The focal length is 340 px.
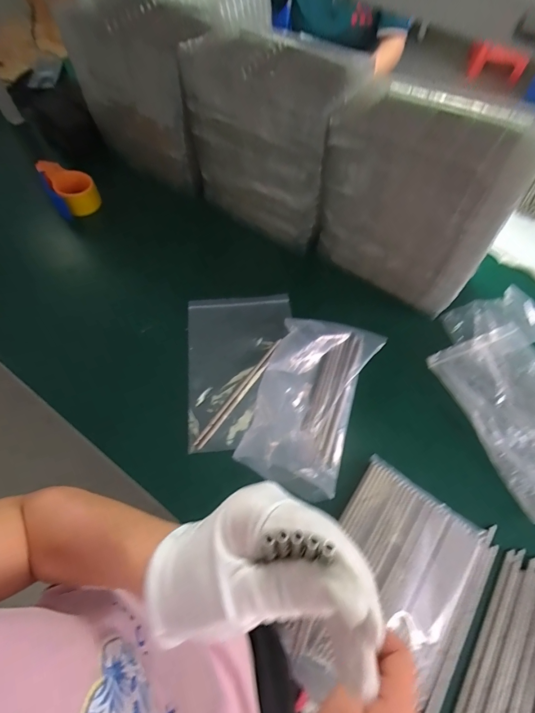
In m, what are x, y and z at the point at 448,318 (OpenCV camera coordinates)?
(0.353, -0.073, 0.674)

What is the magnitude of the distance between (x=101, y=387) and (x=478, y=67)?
248.3 cm

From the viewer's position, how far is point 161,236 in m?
0.838

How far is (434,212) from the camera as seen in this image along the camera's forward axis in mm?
500

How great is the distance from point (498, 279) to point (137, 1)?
33.06 inches

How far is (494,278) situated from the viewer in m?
0.741

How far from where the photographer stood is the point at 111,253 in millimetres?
849

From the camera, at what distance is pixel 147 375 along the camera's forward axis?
1.183 meters

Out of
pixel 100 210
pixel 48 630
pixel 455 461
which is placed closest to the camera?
pixel 48 630

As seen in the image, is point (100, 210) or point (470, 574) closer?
point (470, 574)

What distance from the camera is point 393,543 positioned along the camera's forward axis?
1.604 feet

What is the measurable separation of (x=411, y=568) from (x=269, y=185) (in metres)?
0.665

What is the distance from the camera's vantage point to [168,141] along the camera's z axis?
65.7 cm

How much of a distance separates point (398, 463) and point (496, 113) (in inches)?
24.04

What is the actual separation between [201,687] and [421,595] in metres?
0.318

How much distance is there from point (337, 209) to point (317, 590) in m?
0.595

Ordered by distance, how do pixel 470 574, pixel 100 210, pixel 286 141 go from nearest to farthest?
pixel 470 574 < pixel 286 141 < pixel 100 210

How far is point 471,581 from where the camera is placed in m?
0.474

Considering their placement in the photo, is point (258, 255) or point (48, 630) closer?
point (48, 630)

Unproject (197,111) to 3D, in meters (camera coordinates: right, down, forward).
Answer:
(-0.117, -0.408, 0.573)

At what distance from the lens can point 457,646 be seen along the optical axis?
445 millimetres

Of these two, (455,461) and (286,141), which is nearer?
(286,141)

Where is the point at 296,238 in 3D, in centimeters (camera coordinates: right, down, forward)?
(6.3, -25.2, 73.2)
